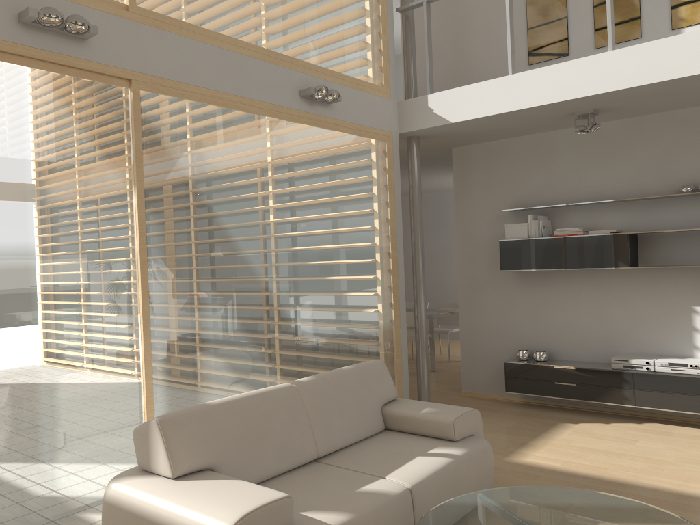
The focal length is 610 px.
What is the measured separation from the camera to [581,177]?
18.9 feet

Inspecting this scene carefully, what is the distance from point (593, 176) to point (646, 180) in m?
0.47

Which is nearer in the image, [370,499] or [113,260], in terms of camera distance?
[370,499]

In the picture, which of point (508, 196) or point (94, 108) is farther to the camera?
point (508, 196)

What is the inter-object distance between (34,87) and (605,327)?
4978mm

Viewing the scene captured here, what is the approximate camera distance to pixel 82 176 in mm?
3360

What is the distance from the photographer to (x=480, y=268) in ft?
21.2

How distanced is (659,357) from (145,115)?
462 centimetres

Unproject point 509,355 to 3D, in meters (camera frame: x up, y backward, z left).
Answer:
(-0.97, -6.27, -1.65)

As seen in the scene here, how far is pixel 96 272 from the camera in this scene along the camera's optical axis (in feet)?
11.2

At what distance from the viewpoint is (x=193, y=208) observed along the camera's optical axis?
12.8 feet

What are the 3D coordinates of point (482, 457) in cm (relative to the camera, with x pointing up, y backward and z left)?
(-114, -353, -77)

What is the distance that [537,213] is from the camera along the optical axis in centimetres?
603

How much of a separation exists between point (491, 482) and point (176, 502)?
193cm

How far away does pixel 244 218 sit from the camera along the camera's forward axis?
423cm

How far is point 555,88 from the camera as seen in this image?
4.78 metres

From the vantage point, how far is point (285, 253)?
453cm

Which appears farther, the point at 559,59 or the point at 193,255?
the point at 559,59

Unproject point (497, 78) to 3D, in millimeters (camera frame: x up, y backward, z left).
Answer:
(1541, -5091, -1237)

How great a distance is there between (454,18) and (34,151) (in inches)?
190

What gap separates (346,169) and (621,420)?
329cm

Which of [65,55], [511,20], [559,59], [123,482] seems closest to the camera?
[123,482]

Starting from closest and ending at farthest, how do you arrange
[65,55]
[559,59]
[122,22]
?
[65,55]
[122,22]
[559,59]
